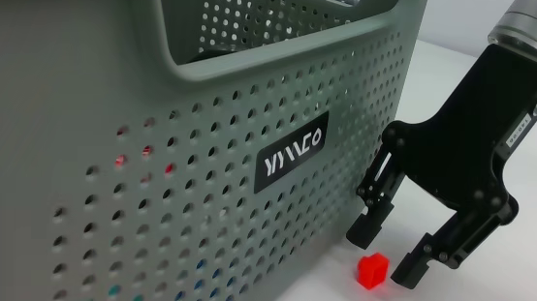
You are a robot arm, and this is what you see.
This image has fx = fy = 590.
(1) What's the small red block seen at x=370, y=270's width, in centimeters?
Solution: Around 1.8cm across.
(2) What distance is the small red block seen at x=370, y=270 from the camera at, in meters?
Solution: Around 0.347m.
